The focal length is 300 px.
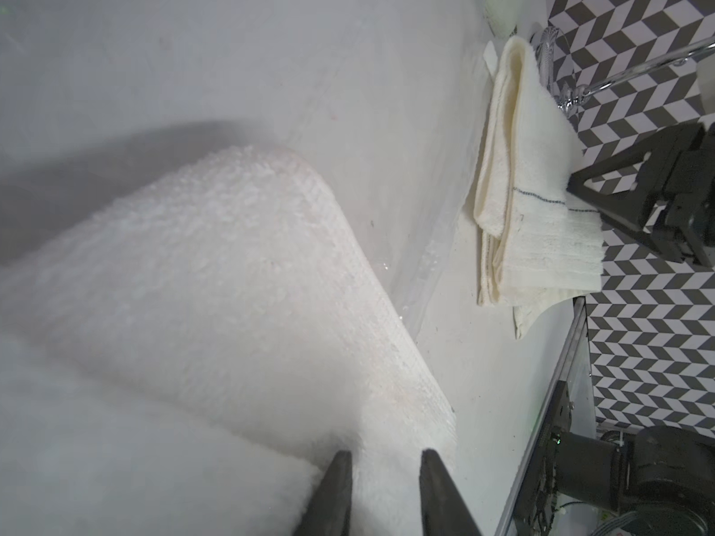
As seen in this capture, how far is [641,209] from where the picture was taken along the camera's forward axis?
219mm

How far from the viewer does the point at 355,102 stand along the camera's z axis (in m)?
0.139

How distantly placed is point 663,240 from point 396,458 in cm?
25.7

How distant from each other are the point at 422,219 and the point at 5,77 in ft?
0.524

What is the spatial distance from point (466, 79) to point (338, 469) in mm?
235

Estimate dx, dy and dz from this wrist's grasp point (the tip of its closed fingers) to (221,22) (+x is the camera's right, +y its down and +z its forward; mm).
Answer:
(-43, -124, 2)

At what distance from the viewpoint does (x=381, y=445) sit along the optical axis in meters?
0.111

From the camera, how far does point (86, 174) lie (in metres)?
0.072

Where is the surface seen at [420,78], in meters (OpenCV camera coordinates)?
(0.036, -0.102, 0.176)

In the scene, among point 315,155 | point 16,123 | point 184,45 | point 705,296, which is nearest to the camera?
point 16,123

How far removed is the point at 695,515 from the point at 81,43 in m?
0.429

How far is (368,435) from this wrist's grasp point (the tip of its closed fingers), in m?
0.018

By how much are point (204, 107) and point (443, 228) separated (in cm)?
14.8

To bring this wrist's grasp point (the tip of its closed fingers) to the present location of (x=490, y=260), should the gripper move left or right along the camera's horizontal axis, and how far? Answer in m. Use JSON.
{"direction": "right", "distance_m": 0.104}

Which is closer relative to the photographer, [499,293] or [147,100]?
[147,100]

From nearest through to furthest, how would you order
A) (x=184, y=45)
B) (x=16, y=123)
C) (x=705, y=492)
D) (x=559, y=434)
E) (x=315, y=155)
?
(x=16, y=123) → (x=184, y=45) → (x=315, y=155) → (x=705, y=492) → (x=559, y=434)

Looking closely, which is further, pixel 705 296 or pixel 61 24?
pixel 705 296

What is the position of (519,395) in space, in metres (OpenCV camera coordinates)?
(0.170, 0.125, 0.308)

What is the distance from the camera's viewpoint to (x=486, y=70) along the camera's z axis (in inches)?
9.10

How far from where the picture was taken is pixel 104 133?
0.074m

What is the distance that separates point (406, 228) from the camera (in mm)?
167

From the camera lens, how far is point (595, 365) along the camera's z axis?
2.296ft

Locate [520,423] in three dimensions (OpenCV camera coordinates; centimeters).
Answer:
(17.2, 15.4, 31.0)

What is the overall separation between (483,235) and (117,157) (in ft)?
0.741

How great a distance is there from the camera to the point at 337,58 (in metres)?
0.131

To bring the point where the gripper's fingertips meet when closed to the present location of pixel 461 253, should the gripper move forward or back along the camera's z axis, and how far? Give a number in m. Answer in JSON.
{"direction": "forward", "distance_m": 0.123}

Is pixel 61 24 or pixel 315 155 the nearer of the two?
pixel 61 24
